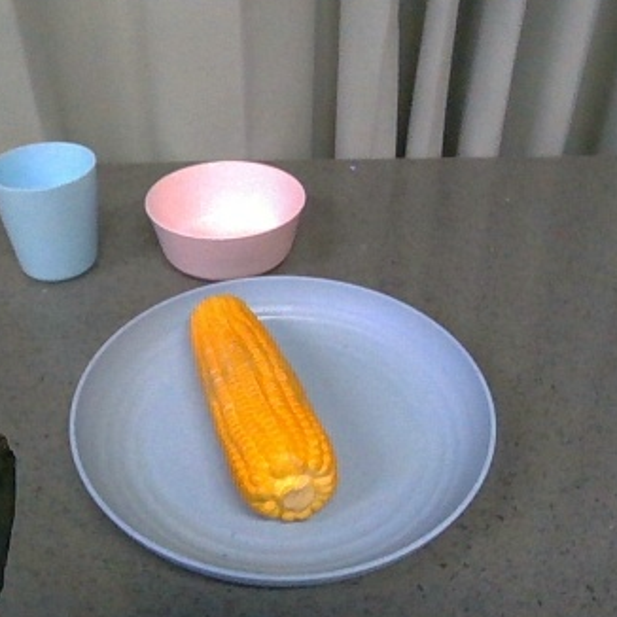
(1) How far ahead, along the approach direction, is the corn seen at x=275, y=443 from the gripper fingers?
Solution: about 0.190 metres
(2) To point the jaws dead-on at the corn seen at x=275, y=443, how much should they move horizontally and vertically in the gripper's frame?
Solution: left 0.002 metres and down 0.170 metres
